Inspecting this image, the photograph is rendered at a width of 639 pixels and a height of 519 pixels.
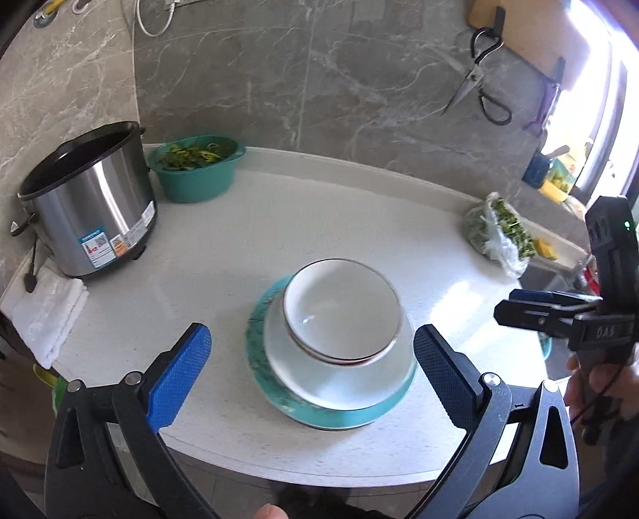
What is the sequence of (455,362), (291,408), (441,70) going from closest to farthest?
(455,362), (291,408), (441,70)

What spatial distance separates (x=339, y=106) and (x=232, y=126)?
0.800ft

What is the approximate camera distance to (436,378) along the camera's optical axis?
0.087 meters

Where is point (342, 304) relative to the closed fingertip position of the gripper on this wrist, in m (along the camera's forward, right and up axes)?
(0.134, 0.029, -0.010)

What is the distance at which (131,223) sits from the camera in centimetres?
28.7

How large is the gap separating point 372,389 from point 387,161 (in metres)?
0.497

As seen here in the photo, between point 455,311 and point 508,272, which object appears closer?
point 455,311

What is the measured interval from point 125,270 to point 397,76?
0.622m

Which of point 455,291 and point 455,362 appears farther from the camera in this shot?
point 455,291

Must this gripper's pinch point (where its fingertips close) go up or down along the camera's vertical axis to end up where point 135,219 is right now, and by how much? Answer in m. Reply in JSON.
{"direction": "up", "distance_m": 0.099}

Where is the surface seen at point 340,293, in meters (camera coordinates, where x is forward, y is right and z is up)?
(0.270, 0.027, -0.034)

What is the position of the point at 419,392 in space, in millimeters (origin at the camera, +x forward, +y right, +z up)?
(278, 139, -173)

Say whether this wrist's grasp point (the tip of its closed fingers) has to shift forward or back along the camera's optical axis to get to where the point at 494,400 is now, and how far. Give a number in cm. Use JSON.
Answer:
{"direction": "back", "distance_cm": 7.5}

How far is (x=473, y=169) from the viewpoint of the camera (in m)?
0.510

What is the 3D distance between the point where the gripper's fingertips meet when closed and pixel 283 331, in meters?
0.101

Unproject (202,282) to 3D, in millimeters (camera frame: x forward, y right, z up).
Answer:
(335, -164, -29)

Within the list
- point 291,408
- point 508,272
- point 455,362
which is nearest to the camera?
point 455,362

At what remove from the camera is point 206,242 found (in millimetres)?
387

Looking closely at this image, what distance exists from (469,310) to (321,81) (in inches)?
21.01

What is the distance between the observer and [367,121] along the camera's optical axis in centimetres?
46.8

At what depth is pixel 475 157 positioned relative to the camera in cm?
48.6

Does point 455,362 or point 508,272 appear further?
point 508,272

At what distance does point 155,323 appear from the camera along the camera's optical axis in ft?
0.906

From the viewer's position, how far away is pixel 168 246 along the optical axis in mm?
366

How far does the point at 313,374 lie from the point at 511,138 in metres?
0.686

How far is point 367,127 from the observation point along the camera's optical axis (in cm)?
47.8

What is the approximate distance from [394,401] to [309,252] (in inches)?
10.57
